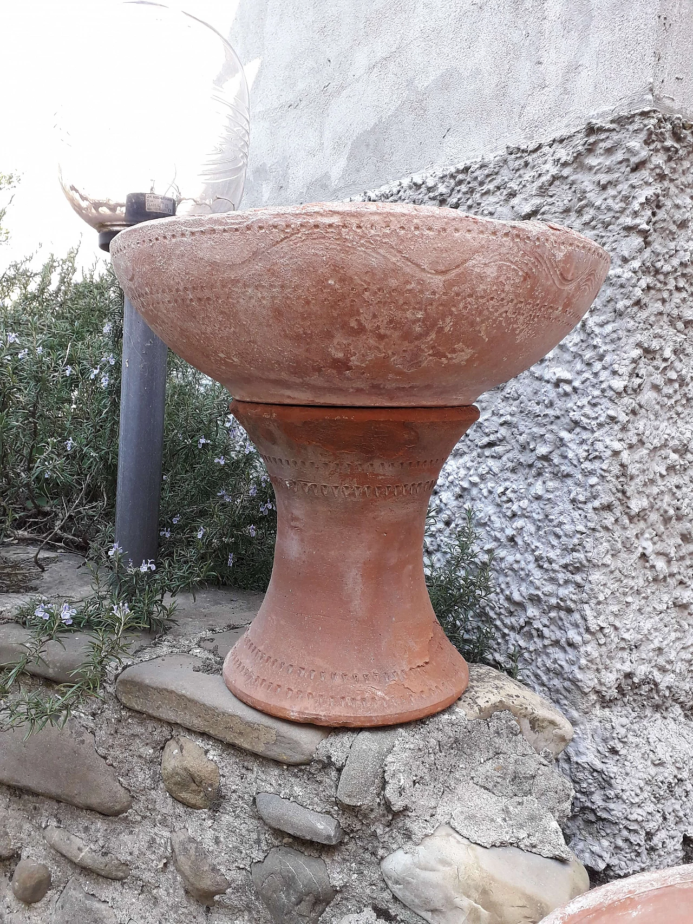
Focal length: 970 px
| nearer item, the terracotta pot rim at [355, 213] vs the vase pedestal base | terracotta pot rim |
| larger of pair the vase pedestal base and the metal pole at [141, 408] | metal pole |
| the metal pole at [141, 408] est. width (inches) | 2 |
| the terracotta vase at [355, 414] physical width (inches) | 21 |
| the terracotta pot rim at [355, 213] length estimate (inches) | 18 |
